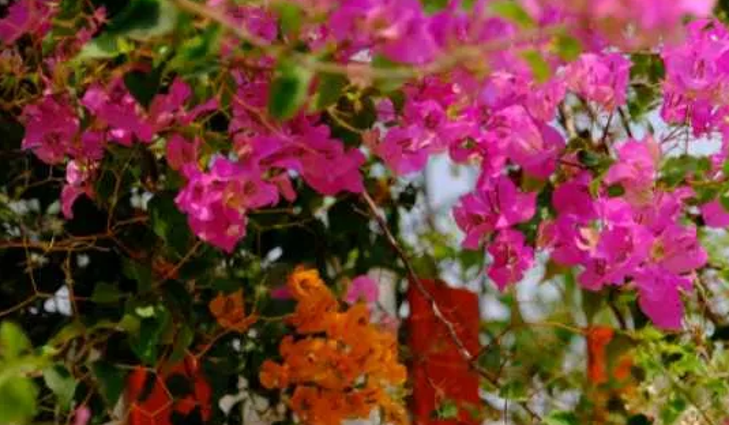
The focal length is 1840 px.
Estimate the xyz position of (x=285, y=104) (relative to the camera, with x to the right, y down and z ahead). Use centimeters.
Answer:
(-4, -6, 100)

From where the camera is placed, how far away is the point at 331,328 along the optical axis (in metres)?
1.64

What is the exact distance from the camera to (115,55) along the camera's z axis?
1.33 metres

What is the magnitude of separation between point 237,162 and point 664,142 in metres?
0.38

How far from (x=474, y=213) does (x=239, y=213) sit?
21cm

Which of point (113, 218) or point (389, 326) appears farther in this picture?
point (389, 326)

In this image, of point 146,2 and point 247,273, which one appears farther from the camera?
point 247,273

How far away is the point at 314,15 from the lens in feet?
3.60

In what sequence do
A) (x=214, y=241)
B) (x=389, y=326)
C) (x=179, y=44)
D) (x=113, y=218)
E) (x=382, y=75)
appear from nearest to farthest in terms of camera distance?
1. (x=382, y=75)
2. (x=179, y=44)
3. (x=214, y=241)
4. (x=113, y=218)
5. (x=389, y=326)

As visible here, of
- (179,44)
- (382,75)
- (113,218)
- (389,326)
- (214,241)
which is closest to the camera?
(382,75)

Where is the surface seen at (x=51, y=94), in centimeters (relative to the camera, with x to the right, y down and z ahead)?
(-25, -9, 147)

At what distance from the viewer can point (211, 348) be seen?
5.67 ft

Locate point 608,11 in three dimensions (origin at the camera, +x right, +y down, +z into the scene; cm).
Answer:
(12, -10, 91)

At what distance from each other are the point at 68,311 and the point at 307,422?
248 mm

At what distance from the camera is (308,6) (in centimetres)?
110

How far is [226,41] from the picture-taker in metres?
1.22

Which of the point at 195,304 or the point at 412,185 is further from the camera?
the point at 412,185

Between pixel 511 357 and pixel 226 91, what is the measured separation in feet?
2.40

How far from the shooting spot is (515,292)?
1.91 meters

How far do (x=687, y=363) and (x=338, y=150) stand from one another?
386 millimetres

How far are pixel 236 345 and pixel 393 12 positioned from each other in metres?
0.82

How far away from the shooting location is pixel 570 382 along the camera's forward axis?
203cm

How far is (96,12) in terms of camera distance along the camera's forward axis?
1417 mm
